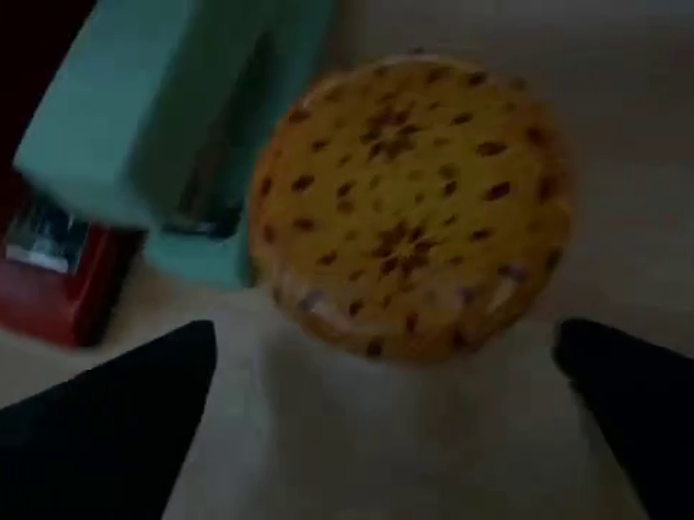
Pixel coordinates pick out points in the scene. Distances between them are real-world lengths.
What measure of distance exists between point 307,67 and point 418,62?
53mm

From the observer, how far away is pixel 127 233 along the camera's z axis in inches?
5.68

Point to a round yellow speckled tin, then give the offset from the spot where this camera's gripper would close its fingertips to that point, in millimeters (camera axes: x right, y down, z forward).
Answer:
(407,202), offset (1, -30, -19)

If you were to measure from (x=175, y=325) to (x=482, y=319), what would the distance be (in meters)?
0.096

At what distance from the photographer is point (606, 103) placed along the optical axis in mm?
124

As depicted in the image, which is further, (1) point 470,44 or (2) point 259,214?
(1) point 470,44

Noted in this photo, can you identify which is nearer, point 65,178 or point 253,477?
point 65,178

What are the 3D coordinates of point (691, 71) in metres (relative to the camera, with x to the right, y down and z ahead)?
(0.090, -0.049, 0.121)

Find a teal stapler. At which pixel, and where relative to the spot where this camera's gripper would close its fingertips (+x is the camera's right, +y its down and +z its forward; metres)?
[172,130], offset (-0.047, -0.046, -0.011)

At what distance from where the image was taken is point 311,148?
0.097 meters

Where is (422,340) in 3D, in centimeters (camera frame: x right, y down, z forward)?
(1.3, 1.4, 8.3)

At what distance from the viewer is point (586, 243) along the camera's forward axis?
11.7 cm

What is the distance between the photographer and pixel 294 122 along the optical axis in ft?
0.326

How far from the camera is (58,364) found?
148 mm

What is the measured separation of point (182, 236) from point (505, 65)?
10.4cm

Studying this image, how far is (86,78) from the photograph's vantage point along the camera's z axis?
97mm

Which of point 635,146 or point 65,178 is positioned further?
point 635,146

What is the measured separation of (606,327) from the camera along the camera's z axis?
102mm

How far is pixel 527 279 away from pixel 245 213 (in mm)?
77
